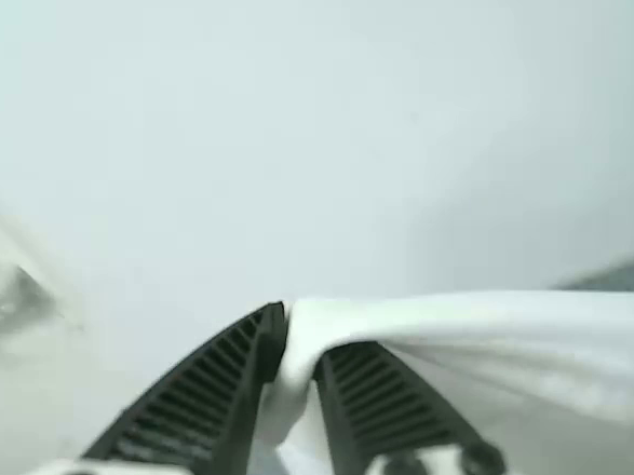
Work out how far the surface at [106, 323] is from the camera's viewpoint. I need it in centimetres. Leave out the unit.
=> 52.2
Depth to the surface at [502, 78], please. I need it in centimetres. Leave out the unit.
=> 42.7
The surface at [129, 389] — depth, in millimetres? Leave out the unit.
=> 568
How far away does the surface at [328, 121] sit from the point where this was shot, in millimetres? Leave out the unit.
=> 441
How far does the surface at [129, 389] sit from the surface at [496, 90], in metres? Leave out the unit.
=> 0.503
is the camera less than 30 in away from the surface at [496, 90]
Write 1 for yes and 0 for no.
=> 1
